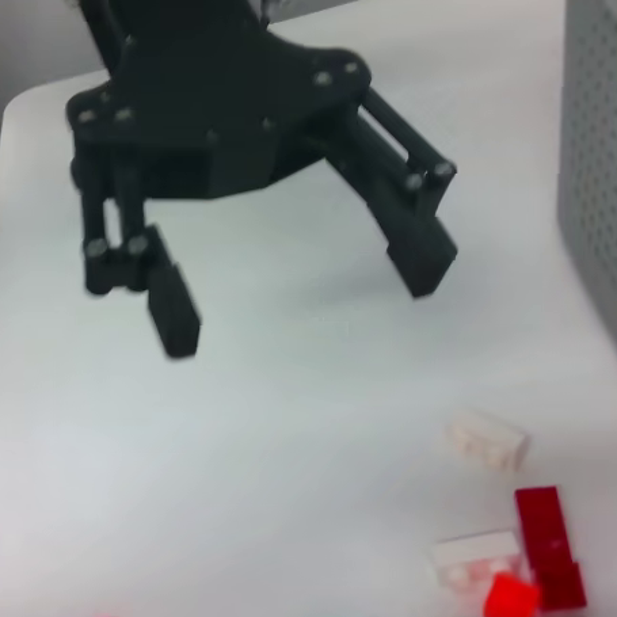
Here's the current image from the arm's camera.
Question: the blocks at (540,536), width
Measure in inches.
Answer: Roughly 0.6 in

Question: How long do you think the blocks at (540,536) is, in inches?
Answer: Roughly 1.8 in

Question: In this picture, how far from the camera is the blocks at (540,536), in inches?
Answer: Roughly 12.2 in

